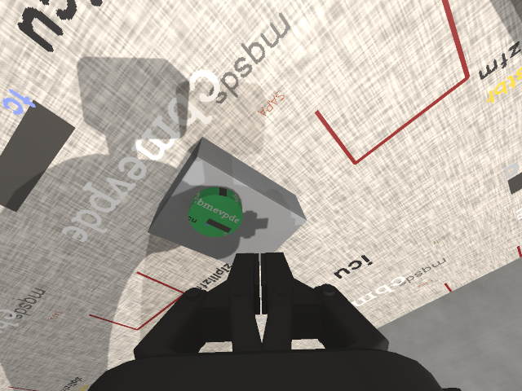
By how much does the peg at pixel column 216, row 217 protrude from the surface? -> 0.8 centimetres
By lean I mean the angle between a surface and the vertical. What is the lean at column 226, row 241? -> 90°
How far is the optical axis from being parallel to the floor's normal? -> 34°
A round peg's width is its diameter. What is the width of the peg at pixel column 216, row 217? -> 3.1 centimetres
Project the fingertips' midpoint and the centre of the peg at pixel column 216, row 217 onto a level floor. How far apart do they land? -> 2.2 centimetres
